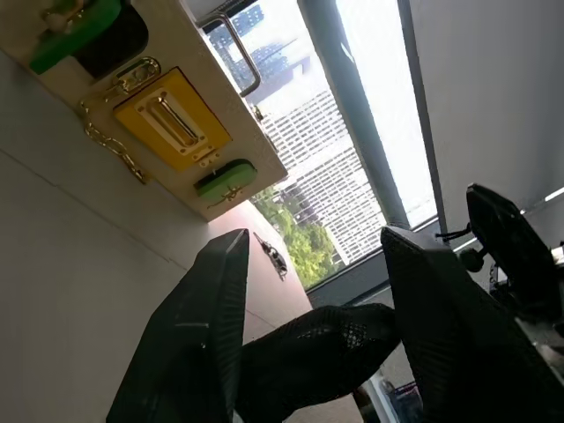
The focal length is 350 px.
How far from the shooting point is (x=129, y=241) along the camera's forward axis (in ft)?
0.856

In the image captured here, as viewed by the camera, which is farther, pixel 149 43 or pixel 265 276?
pixel 265 276

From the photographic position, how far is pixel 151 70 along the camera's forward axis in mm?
277

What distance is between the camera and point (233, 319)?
7.5 centimetres

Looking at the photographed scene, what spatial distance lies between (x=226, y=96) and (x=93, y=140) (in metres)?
0.120

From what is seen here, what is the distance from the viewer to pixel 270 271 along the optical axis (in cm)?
63.0

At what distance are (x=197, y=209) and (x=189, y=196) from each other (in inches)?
1.04

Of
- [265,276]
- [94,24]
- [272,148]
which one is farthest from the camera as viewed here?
[265,276]

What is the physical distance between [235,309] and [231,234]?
28mm

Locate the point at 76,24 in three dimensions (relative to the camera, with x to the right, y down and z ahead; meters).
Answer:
(-0.130, -0.120, 0.217)

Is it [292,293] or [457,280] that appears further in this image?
[292,293]

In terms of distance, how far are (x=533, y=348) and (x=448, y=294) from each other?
18mm

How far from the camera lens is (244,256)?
9.6cm

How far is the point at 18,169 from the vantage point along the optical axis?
19.1 cm

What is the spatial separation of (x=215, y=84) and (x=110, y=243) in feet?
0.533

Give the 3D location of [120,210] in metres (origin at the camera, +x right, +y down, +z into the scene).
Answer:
(-0.128, -0.003, 0.273)

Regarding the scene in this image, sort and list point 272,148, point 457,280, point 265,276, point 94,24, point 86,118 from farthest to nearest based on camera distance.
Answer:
point 265,276, point 272,148, point 86,118, point 94,24, point 457,280

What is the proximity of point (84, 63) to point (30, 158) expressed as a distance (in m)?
0.095

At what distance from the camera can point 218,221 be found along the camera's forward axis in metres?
0.497

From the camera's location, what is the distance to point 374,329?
0.354 feet

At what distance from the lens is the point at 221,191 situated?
409mm

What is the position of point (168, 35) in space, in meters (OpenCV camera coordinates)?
(-0.087, -0.136, 0.263)

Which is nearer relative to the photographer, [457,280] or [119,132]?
[457,280]
